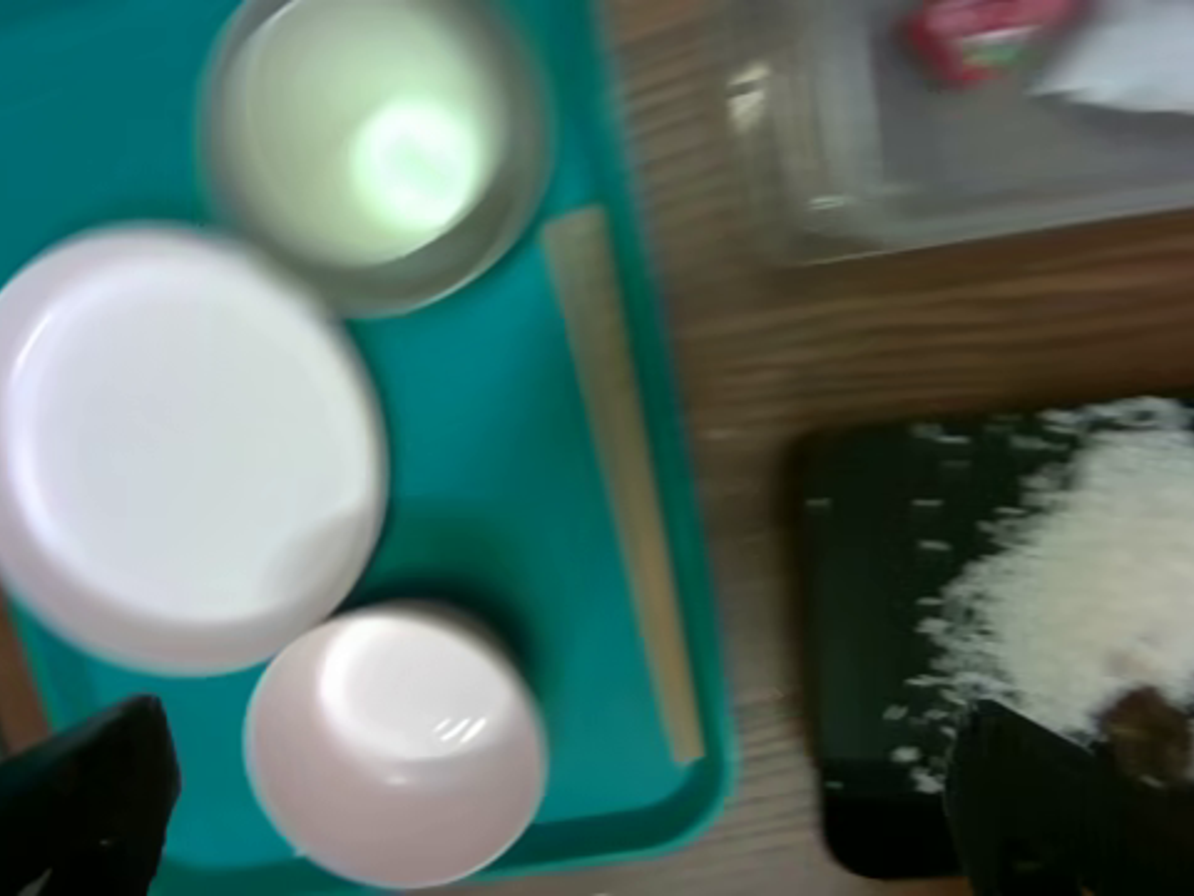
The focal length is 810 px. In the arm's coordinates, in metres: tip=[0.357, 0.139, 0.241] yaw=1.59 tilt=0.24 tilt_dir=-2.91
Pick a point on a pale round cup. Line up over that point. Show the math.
Pale round cup: pixel (396, 750)
Going straight down, the gripper lands at: (591, 416)
Gap right in the picture ≈ -0.085 m
Gap up in the picture ≈ -0.150 m
Picture right, in the arm's axes = (cos(yaw), sin(yaw)) = (cos(1.59), sin(1.59)) = (-0.019, 1.000)
Picture up, in the arm's axes = (-sin(yaw), cos(yaw)) = (-1.000, -0.019)
Move = gap right · picture right + gap up · picture up = -0.085 · (-0.019, 1.000) + (-0.150) · (-1.000, -0.019) = (0.152, -0.082) m
Goal = tip + move = (0.357, 0.139) + (0.152, -0.082) = (0.509, 0.057) m
Distance to move = √(0.152² + (-0.082)²) = 0.173 m
Lined up before the move (within 0.02 m)? 0.173 ≥ 0.02, so no
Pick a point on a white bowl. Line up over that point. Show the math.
White bowl: pixel (170, 456)
Going straight down, the gripper lands at: (591, 416)
Gap right in the picture ≈ -0.178 m
Gap up in the picture ≈ -0.020 m
Picture right, in the arm's axes = (cos(yaw), sin(yaw)) = (cos(1.59), sin(1.59)) = (-0.019, 1.000)
Picture up, in the arm's axes = (-sin(yaw), cos(yaw)) = (-1.000, -0.019)
Move = gap right · picture right + gap up · picture up = -0.178 · (-0.019, 1.000) + (-0.020) · (-1.000, -0.019) = (0.023, -0.178) m
Goal = tip + move = (0.357, 0.139) + (0.023, -0.178) = (0.380, -0.039) m
Distance to move = √(0.023² + (-0.178)²) = 0.179 m
Lined up before the move (within 0.02 m)? 0.179 ≥ 0.02, so no
